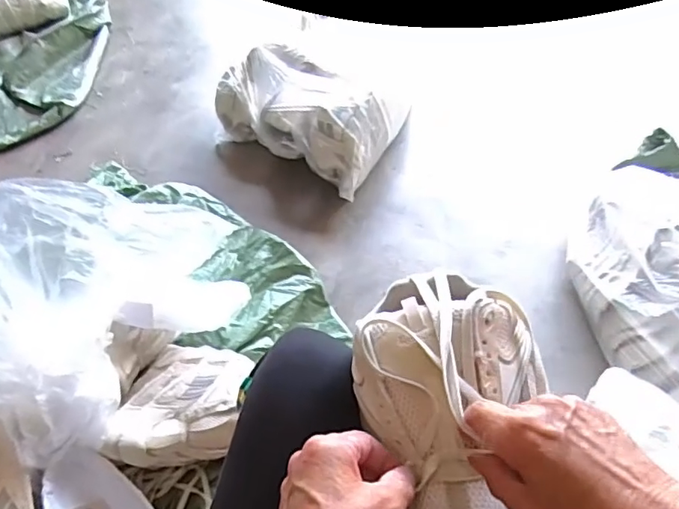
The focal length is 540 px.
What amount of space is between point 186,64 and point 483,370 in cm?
149.5

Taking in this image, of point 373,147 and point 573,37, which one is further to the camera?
point 573,37

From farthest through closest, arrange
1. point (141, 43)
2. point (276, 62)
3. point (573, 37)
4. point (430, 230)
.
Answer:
1. point (141, 43)
2. point (573, 37)
3. point (276, 62)
4. point (430, 230)

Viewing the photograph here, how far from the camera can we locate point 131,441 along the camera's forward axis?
71.5cm

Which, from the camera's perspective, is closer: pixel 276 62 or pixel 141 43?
pixel 276 62

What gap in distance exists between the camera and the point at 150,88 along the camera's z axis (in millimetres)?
1576

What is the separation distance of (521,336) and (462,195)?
0.759m

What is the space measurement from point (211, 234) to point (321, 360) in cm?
51.5

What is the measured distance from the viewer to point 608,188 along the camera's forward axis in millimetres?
1082

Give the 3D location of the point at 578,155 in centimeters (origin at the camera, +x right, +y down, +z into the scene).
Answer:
(52.5, -21.9, 122.5)

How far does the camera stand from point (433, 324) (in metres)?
0.379

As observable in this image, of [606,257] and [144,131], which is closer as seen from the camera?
[606,257]

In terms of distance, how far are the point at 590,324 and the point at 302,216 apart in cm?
59.0

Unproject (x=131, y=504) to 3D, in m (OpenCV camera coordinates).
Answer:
(-0.294, 0.353, 0.753)

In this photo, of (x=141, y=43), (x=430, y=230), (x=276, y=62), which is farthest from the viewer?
(x=141, y=43)

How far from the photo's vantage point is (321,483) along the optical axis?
11.68 inches

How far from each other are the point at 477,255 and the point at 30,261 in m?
0.763

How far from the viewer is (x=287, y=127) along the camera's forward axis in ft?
3.817

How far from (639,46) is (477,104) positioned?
14.76 inches

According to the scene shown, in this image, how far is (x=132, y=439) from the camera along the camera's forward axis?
0.724 m

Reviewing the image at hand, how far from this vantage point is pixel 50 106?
145.8cm

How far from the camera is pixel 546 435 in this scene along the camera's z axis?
0.278 metres

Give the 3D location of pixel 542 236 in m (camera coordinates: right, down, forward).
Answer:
(0.379, -0.033, 1.037)
